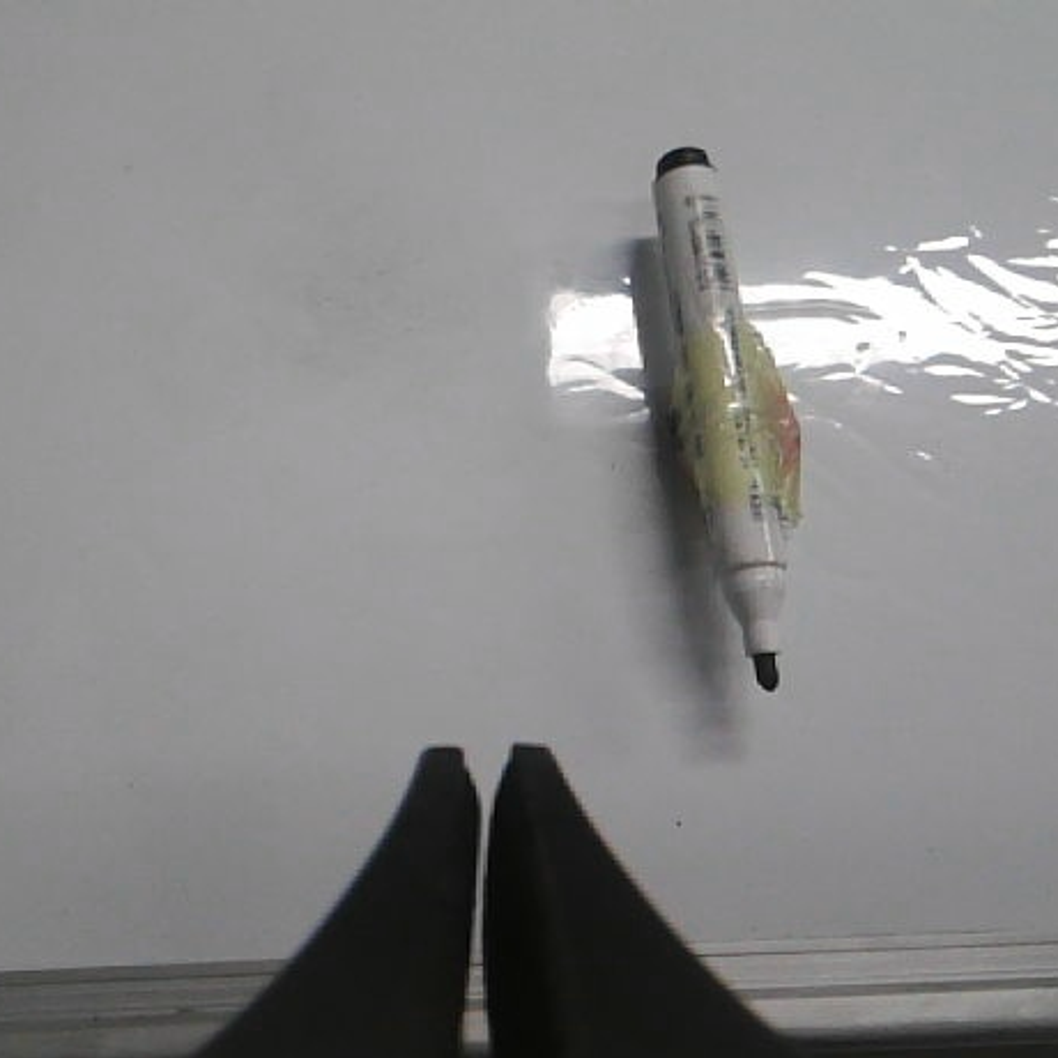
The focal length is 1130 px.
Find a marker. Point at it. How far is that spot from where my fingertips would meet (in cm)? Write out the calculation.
Where the fingertips would meet: pixel (480, 828), depth ≈ 11.6 cm
Marker: pixel (737, 424), depth ≈ 24.7 cm
Ahead = object depth - fingertip depth = 24.7 - 11.6 = 13.1 cm
Right of the fingertips ≈ 5.5 cm
Down from the fingertips ≈ -5.1 cm
Straight-line distance = sqrt(ahead^2 + right^2 + down^2) = sqrt(13.1^2 + 5.5^2 + (-5.1)^2) = 15.1 cm
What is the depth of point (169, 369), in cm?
27.6
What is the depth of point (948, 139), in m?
0.303
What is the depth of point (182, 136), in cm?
29.8
